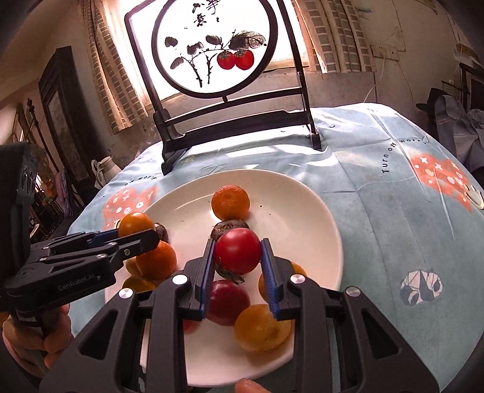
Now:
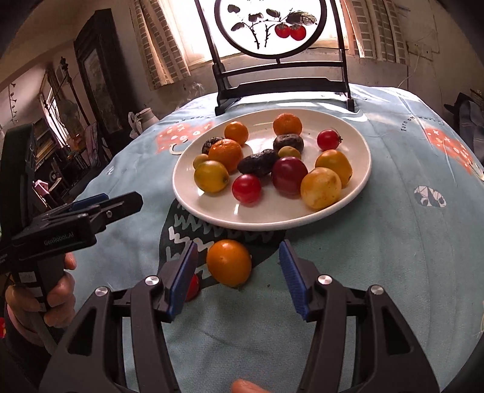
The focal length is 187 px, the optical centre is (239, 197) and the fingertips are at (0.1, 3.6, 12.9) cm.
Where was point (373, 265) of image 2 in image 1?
out of view
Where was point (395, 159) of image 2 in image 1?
[377, 231]
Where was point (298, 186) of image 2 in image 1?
[234, 323]
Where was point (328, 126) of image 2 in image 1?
[285, 193]
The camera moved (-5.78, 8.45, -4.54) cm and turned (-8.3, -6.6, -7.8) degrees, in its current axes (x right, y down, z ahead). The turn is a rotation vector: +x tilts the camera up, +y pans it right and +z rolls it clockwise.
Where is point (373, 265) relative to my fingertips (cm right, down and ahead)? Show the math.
Match in image 1: out of view, so can't triangulate
Depth: about 11.3 cm
Right of the camera: about 10.6 cm
Down from the camera: about 5.4 cm
Offset = (right, down, depth) - fingertips = (10.6, 5.4, 11.3) - (0.1, 3.6, 12.9) = (10.5, 1.8, -1.6) cm
Between the fingers? no
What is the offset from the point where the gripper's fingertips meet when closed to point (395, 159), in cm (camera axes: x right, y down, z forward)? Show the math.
Match in image 1: (377, 231)
Lens distortion: too large to triangulate
Depth: about 18.1 cm
Right of the camera: about 20.9 cm
Down from the camera: about -5.0 cm
Offset = (right, down, depth) - fingertips = (20.9, -5.0, 18.1) - (0.1, 3.6, 12.9) = (20.8, -8.6, 5.2) cm
Between the fingers? no
